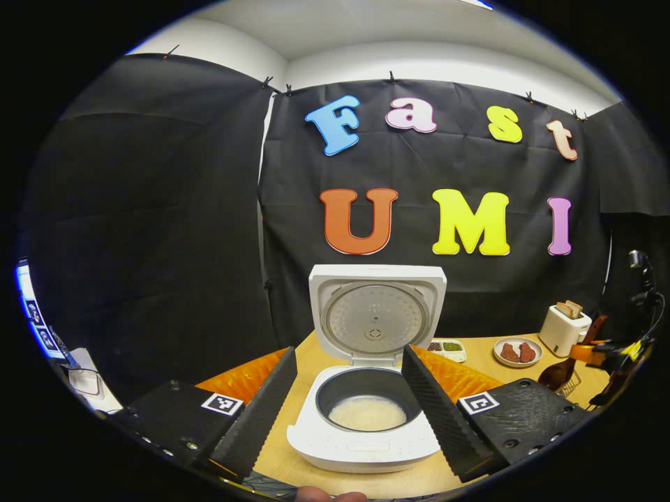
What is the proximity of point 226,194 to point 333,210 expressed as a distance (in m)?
0.454

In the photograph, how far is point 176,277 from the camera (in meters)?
0.631

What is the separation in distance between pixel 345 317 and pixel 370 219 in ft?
1.906

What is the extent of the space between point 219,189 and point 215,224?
0.507 feet

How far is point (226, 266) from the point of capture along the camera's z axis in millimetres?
817

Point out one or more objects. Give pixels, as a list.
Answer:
- rice cooker [368,425]

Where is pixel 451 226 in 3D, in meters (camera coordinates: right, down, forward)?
(0.460, -0.112, 0.799)

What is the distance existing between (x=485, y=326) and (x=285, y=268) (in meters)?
0.941

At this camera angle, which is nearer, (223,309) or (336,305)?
(336,305)

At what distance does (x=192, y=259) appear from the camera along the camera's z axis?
0.690 m

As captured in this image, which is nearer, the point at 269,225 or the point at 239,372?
the point at 239,372

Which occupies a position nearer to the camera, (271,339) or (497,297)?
(497,297)

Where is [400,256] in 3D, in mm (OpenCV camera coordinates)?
(261, 26, 857)

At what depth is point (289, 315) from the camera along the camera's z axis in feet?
3.262

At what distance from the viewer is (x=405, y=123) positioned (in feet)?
2.577

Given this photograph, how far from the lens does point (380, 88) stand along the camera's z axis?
0.788 m

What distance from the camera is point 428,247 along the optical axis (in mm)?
827

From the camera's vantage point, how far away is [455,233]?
79.6 cm
